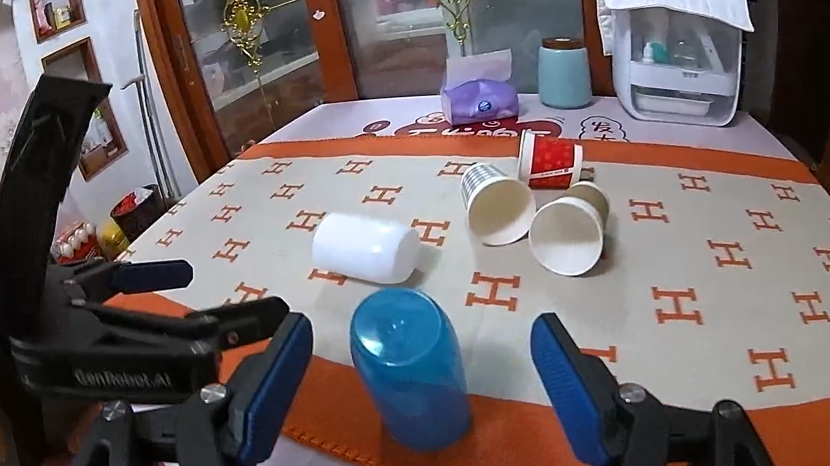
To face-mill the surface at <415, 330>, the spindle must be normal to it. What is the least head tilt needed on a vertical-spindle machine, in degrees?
6°
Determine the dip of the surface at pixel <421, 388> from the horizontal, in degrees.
77°
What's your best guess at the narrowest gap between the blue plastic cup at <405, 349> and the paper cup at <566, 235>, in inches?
6 inches
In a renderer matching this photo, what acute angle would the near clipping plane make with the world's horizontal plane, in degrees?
54°
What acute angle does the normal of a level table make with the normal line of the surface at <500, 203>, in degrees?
84°
